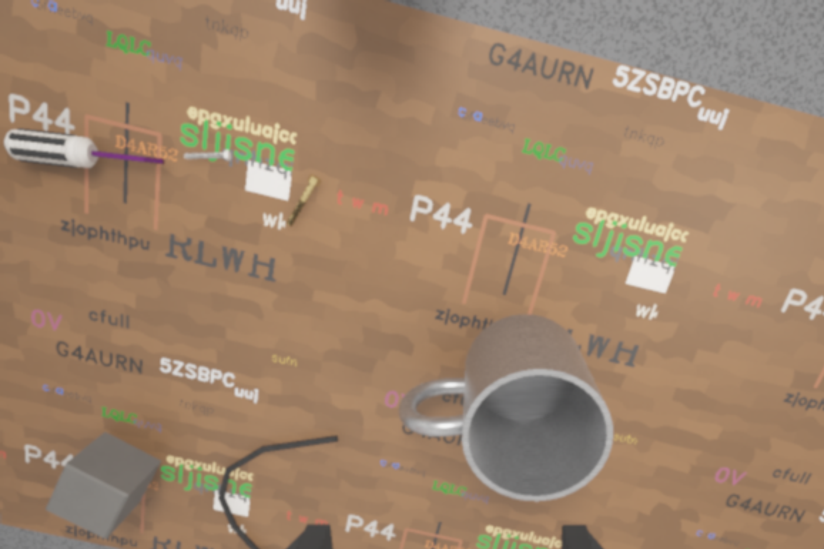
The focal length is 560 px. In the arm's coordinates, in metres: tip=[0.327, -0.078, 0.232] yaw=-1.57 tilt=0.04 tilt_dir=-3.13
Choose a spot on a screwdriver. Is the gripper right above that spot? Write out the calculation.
Screwdriver: pixel (60, 149)
Going straight down, the gripper lands at: (461, 328)
Gap right in the picture ≈ -0.213 m
Gap up in the picture ≈ 0.111 m
Picture right, in the arm's axes = (cos(yaw), sin(yaw)) = (cos(-1.57), sin(-1.57)) = (0.001, -1.000)
Picture up, in the arm's axes = (-sin(yaw), cos(yaw)) = (1.000, 0.001)
Move = gap right × picture right + gap up × picture up = -0.213 × (0.001, -1.000) + 0.111 × (1.000, 0.001) = (0.111, 0.213) m
New position = tip + move = (0.327, -0.078) + (0.111, 0.213) = (0.438, 0.135) m
Length of the move = √(0.111² + 0.213²) = 0.240 m
Lined up (within 0.02 m)? 0.240 ≥ 0.02, so no
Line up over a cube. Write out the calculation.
Cube: pixel (103, 485)
Going straight down, the gripper lands at: (461, 328)
Gap right in the picture ≈ -0.223 m
Gap up in the picture ≈ -0.086 m
Picture right, in the arm's axes = (cos(yaw), sin(yaw)) = (cos(-1.57), sin(-1.57)) = (0.001, -1.000)
Picture up, in the arm's axes = (-sin(yaw), cos(yaw)) = (1.000, 0.001)
Move = gap right × picture right + gap up × picture up = -0.223 × (0.001, -1.000) + (-0.086) × (1.000, 0.001) = (-0.086, 0.223) m
New position = tip + move = (0.327, -0.078) + (-0.086, 0.223) = (0.241, 0.145) m
Length of the move = √((-0.086)² + 0.223²) = 0.239 m
Lined up before moving (within 0.02 m)? 0.239 ≥ 0.02, so no
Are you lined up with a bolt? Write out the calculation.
Bolt: pixel (304, 198)
Going straight down, the gripper lands at: (461, 328)
Gap right in the picture ≈ -0.087 m
Gap up in the picture ≈ 0.081 m
Picture right, in the arm's axes = (cos(yaw), sin(yaw)) = (cos(-1.57), sin(-1.57)) = (0.001, -1.000)
Picture up, in the arm's axes = (-sin(yaw), cos(yaw)) = (1.000, 0.001)
Move = gap right × picture right + gap up × picture up = -0.087 × (0.001, -1.000) + 0.081 × (1.000, 0.001) = (0.081, 0.087) m
New position = tip + move = (0.327, -0.078) + (0.081, 0.087) = (0.408, 0.009) m
Length of the move = √(0.081² + 0.087²) = 0.119 m
Lined up (within 0.02 m)? 0.119 ≥ 0.02, so no
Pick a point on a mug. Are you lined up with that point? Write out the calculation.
Mug: pixel (525, 414)
Going straight down, the gripper lands at: (461, 328)
Gap right in the picture ≈ 0.040 m
Gap up in the picture ≈ -0.058 m
Picture right, in the arm's axes = (cos(yaw), sin(yaw)) = (cos(-1.57), sin(-1.57)) = (0.001, -1.000)
Picture up, in the arm's axes = (-sin(yaw), cos(yaw)) = (1.000, 0.001)
Move = gap right × picture right + gap up × picture up = 0.040 × (0.001, -1.000) + (-0.058) × (1.000, 0.001) = (-0.058, -0.040) m
New position = tip + move = (0.327, -0.078) + (-0.058, -0.040) = (0.269, -0.118) m
Length of the move = √((-0.058)² + (-0.040)²) = 0.070 m
Lined up (within 0.02 m)? 0.070 ≥ 0.02, so no
